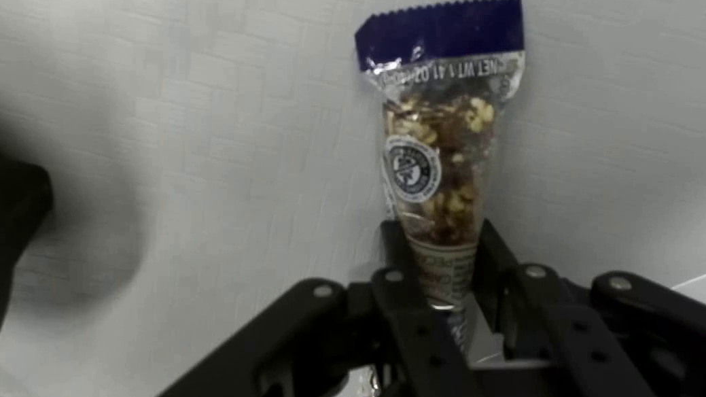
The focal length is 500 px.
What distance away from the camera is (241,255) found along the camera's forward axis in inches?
7.24

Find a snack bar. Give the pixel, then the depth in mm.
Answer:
(443, 144), 134 mm

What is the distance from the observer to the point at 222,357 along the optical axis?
0.10 meters

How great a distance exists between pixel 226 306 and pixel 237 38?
4.11 inches

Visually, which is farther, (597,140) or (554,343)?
(597,140)

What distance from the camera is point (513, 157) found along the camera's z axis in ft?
0.52

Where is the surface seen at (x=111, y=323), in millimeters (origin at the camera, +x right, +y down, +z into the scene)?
(-101, 52, 205)

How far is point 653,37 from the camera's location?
0.457ft

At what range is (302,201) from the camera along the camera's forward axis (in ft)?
0.56

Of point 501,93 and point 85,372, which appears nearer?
point 501,93

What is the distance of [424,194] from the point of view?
0.14m

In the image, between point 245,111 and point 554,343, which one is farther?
point 245,111

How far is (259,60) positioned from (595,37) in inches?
3.81

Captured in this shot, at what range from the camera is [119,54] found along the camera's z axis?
151 mm

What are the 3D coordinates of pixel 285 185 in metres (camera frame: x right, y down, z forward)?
(-0.023, -0.004, 0.169)

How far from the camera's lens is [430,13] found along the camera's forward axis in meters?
0.13

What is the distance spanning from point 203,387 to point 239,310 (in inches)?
4.35

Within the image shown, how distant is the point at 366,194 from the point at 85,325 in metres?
0.14
